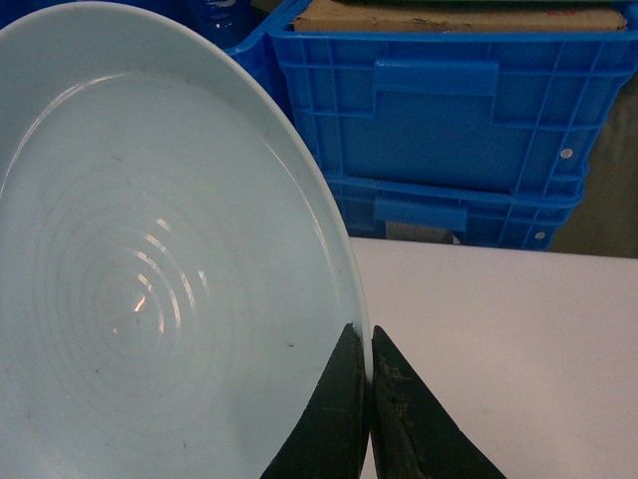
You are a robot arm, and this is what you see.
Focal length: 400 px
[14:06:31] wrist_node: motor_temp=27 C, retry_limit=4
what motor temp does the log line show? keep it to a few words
27 c
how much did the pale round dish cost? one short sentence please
i can't tell what the dish cost from a photo.
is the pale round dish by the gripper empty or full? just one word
empty
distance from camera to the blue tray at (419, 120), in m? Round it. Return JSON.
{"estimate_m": 0.38}
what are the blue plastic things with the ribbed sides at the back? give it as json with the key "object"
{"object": "crates"}
